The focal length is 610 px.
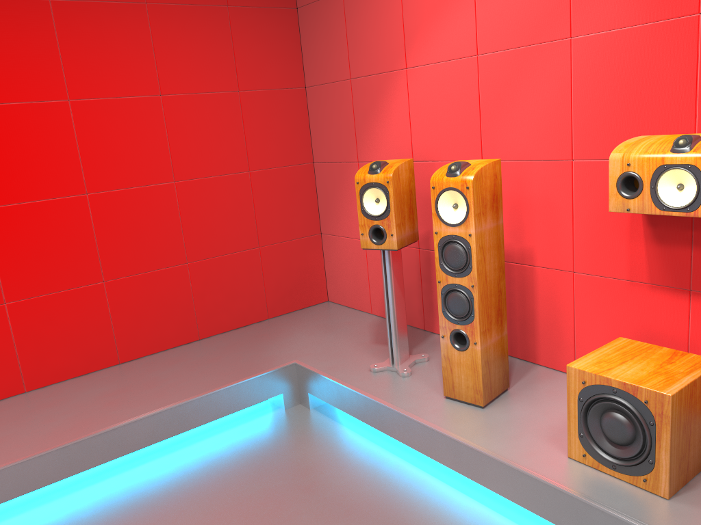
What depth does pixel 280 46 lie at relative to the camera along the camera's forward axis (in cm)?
392

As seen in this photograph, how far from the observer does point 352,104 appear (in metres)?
3.71

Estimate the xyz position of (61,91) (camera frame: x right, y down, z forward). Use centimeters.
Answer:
(-152, -90, 318)

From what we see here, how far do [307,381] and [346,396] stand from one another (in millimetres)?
356

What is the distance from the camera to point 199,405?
3.01 metres

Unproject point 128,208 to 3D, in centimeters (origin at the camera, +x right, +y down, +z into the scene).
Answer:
(-127, -31, 346)

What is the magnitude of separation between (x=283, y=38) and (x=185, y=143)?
97 centimetres

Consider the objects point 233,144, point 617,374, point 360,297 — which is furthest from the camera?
point 360,297

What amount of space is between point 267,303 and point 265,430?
1.15m

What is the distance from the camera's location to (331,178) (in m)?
4.05

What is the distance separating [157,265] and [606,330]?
2475 millimetres

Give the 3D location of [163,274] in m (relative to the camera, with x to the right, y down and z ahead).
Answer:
(-1.12, 0.07, 3.64)

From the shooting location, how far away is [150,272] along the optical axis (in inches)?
141

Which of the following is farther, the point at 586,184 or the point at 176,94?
the point at 176,94

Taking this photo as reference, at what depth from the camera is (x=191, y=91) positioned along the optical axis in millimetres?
3599

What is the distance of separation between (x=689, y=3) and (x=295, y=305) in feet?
9.51

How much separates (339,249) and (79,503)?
7.20 feet

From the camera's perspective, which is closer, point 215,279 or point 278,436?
point 278,436

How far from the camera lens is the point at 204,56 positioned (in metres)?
3.62

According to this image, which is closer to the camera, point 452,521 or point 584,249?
point 452,521

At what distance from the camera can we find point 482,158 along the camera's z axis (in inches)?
118

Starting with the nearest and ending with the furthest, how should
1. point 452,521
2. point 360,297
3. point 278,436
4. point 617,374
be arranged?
point 617,374 → point 452,521 → point 278,436 → point 360,297

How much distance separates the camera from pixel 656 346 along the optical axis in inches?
86.0
